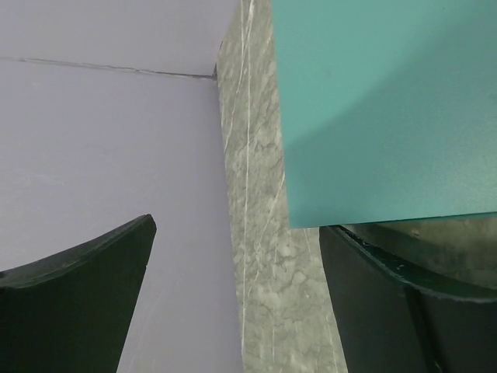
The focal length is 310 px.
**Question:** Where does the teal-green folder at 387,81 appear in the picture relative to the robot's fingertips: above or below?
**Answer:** above

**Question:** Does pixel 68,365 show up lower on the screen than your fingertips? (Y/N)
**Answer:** Y

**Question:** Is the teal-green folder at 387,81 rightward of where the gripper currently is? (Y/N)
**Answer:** Y

